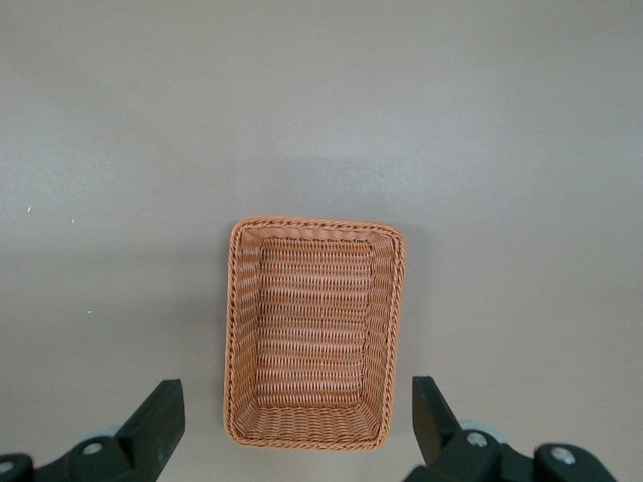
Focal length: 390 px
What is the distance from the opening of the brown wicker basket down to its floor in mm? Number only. 58
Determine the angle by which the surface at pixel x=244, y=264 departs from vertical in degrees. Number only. 27
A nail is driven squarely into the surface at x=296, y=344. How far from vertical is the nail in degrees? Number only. 1
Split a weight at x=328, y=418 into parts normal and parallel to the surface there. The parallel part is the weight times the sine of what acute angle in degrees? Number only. 71
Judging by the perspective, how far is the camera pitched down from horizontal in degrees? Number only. 84
